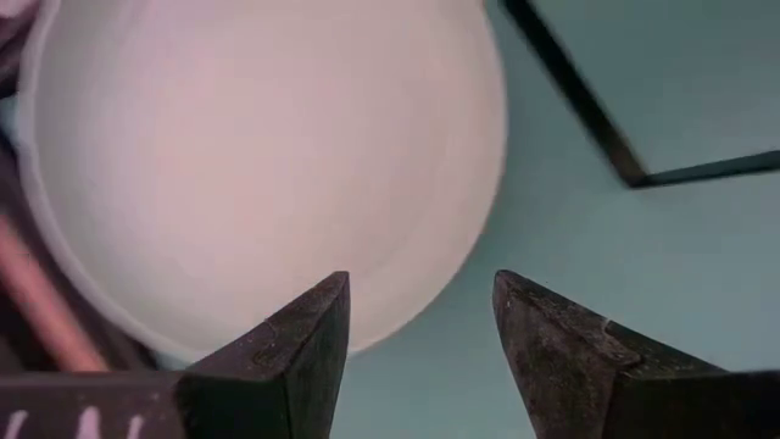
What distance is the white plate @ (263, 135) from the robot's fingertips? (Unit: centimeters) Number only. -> 11.2
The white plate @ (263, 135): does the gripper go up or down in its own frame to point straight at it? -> up
